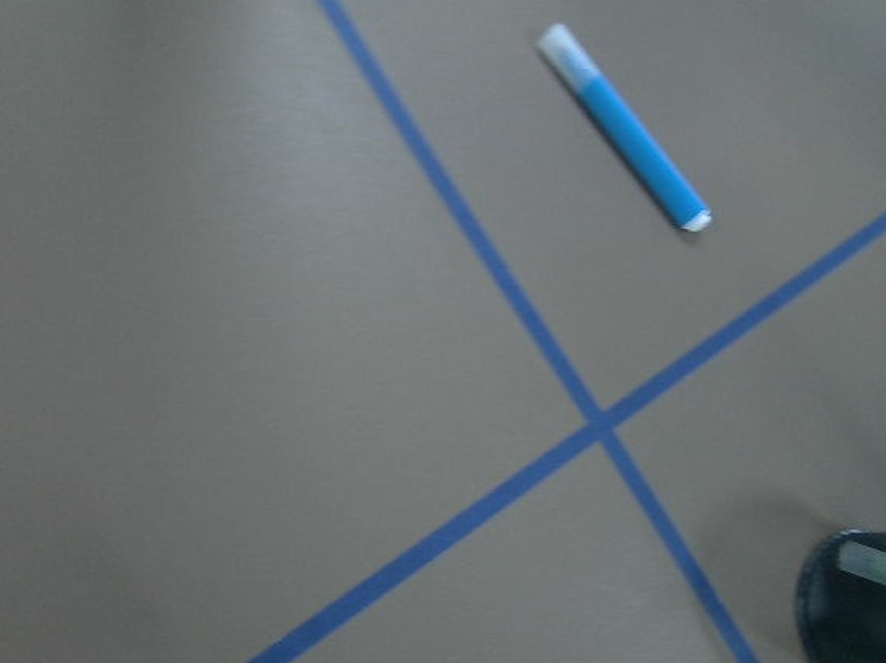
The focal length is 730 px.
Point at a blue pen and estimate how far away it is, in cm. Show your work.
Location: (580, 72)
Opposite edges: (547, 31), (702, 228)
Apparent span = sqrt((702 - 547)^2 + (228 - 31)^2) = 251 px
Physical span ≈ 14.3 cm
Distance from the camera = focal length * physical span / apparent span = 730 * 14.3 / 251 = 41.6 cm
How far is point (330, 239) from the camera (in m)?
0.344
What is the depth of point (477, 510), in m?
0.337
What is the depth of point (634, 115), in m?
0.426
